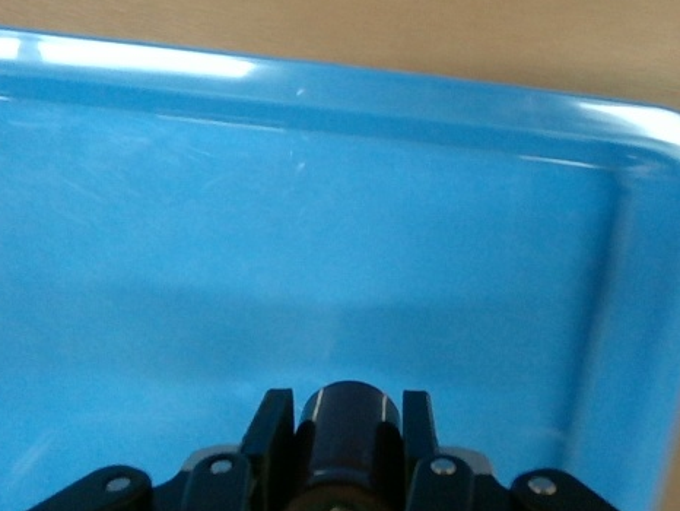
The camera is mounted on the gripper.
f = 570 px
Need to know if the spot at pixel column 469, row 441 is further from the camera than the spot located at column 343, row 451. Return a boolean.
True
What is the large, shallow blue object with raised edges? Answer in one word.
Tray
I want to know how far the spot at pixel column 670, row 460 is from the camera. Report lengths in millimetres. No need to be exact. Tell me briefly.
Approximately 247 millimeters.
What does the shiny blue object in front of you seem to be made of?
Smooth, glossy plastic
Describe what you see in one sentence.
A black gripper with a dark cylindrical shape between its jaws is over a shiny blue tray resting on a tan, wood-like surface.
